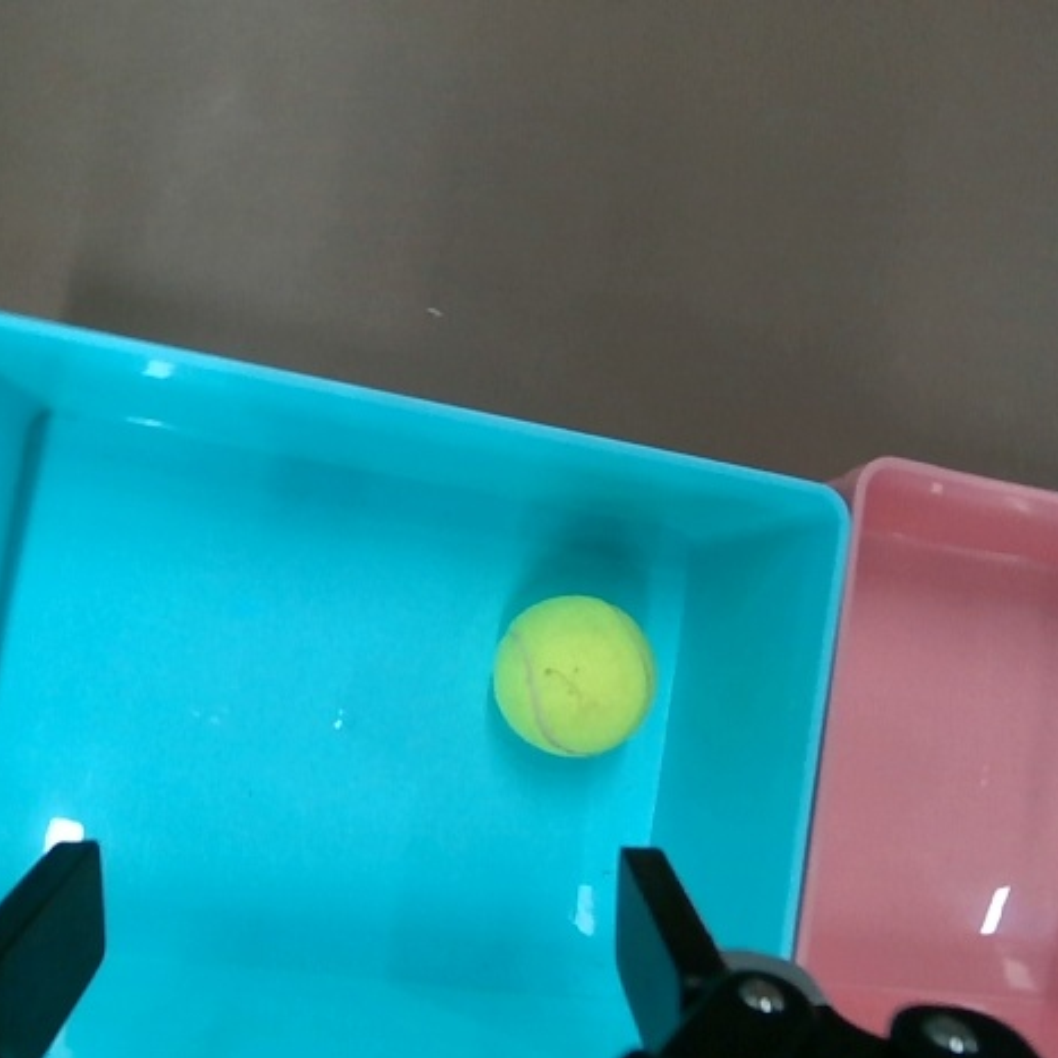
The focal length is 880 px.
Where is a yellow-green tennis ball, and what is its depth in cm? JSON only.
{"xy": [574, 678], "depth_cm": 33.9}
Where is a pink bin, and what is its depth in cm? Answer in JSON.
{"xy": [977, 855], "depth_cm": 43.1}
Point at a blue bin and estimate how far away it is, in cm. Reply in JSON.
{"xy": [186, 601], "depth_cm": 36.9}
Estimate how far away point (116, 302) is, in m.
0.372
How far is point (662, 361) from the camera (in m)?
0.415
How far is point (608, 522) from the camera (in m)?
0.405
